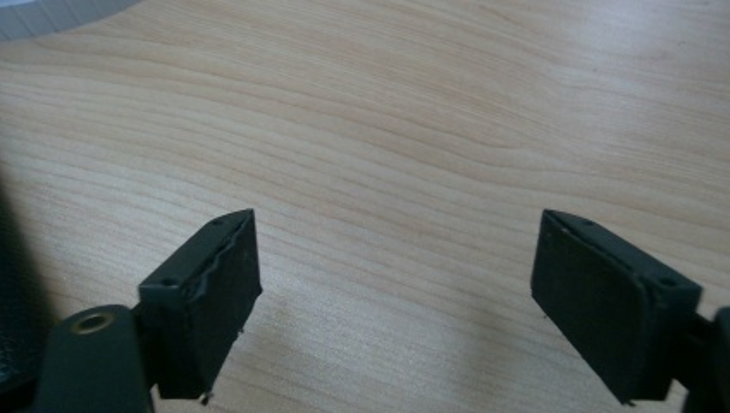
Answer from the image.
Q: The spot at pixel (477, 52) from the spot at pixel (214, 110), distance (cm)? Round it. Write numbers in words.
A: twelve centimetres
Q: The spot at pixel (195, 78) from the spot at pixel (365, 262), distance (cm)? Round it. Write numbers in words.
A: eleven centimetres
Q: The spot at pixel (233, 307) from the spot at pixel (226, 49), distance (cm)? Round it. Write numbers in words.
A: fourteen centimetres
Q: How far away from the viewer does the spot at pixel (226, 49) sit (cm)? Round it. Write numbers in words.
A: seventeen centimetres
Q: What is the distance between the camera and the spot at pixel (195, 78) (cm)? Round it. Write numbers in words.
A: sixteen centimetres
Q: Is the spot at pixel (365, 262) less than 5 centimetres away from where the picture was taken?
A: no
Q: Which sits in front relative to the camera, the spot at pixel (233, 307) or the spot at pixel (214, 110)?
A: the spot at pixel (233, 307)
